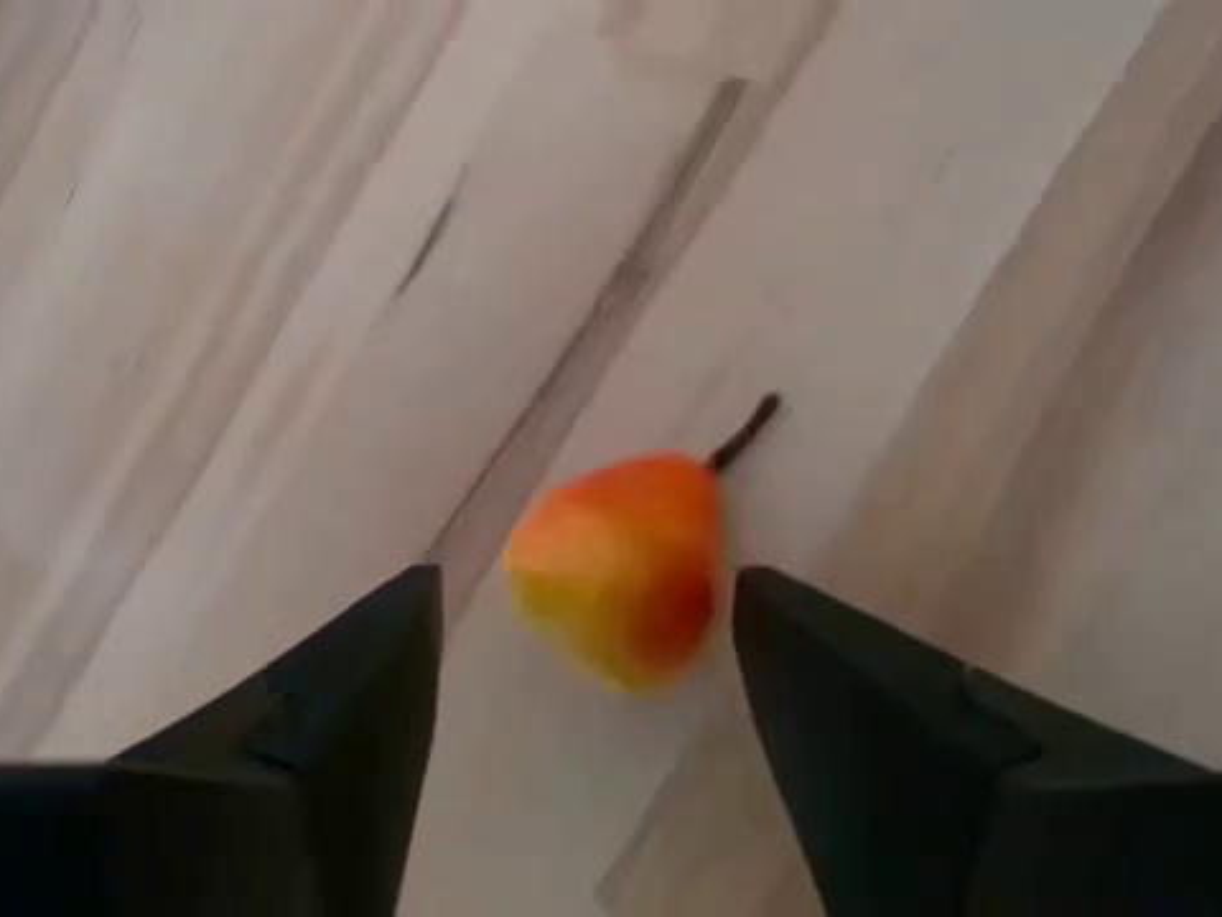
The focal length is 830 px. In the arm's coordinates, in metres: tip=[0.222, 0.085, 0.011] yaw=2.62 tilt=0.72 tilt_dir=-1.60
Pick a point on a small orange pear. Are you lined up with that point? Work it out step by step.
Small orange pear: at (619, 561)
Going straight down, the gripper lands at: (601, 611)
Error right in the image ≈ 0.003 m
Error up in the image ≈ 0.006 m
Image right, in the arm's axes = (cos(yaw), sin(yaw)) = (cos(2.62), sin(2.62)) = (-0.867, 0.498)
Image up, in the arm's axes = (-sin(yaw), cos(yaw)) = (-0.498, -0.867)
Move = error right * image right + error up * image up = 0.003 * (-0.867, 0.498) + 0.006 * (-0.498, -0.867) = (-0.006, -0.004) m
New position = tip + move = (0.222, 0.085) + (-0.006, -0.004) = (0.216, 0.081) m
Distance to move = sqrt((-0.006)^2 + (-0.004)^2) = 0.007 m
Lined up (within 0.02 m)? 0.007 < 0.02, so yes
